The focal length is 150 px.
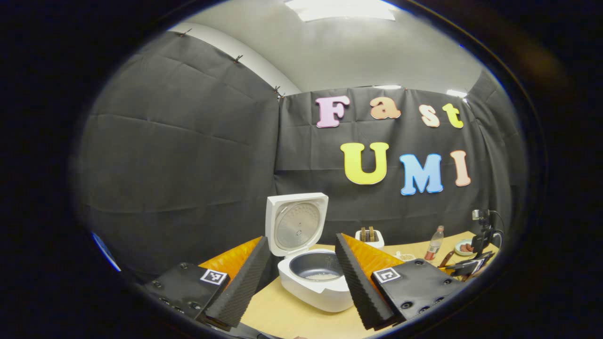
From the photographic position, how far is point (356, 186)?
0.94 meters

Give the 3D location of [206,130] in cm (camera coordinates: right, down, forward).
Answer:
(-49.2, -23.8, 63.6)

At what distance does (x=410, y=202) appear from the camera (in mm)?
784

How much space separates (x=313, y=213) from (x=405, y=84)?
3119 mm

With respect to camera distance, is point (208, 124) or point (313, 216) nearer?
point (313, 216)

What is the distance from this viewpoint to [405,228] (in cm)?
75.3

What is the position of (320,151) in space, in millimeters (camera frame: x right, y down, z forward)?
(134, -161, 1079)

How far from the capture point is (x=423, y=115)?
0.83 m

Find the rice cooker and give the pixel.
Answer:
(314, 278)

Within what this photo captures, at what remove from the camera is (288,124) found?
4.105 ft

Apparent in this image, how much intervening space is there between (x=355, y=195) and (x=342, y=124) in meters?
0.60

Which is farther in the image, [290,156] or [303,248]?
[290,156]

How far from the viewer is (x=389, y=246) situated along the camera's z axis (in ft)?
2.29

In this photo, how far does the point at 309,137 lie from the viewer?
3.740 feet

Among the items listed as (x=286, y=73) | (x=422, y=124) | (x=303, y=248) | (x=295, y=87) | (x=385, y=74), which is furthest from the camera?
(x=295, y=87)

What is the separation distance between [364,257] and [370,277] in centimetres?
2.7

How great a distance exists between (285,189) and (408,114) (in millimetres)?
1180

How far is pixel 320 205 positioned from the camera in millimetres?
509
